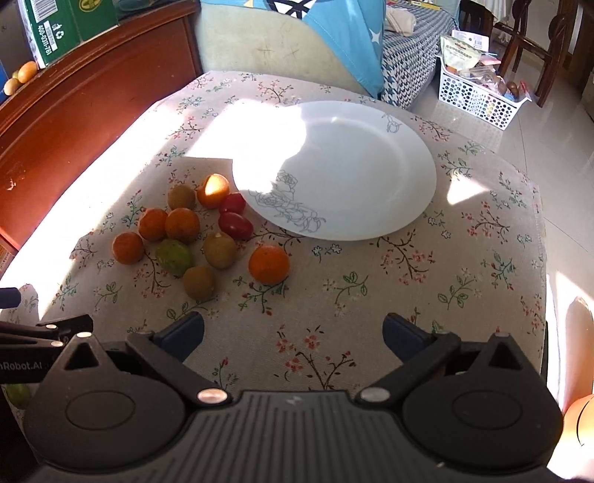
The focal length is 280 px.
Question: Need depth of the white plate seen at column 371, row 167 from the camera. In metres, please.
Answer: 0.264 m.

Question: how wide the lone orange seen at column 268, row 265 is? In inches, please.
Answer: 1.2 in.

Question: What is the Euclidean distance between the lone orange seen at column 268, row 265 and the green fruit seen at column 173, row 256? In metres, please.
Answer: 0.078 m.

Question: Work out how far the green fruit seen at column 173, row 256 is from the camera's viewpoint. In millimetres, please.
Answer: 206 mm.

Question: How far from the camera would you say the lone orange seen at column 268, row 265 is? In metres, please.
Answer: 0.196 m.

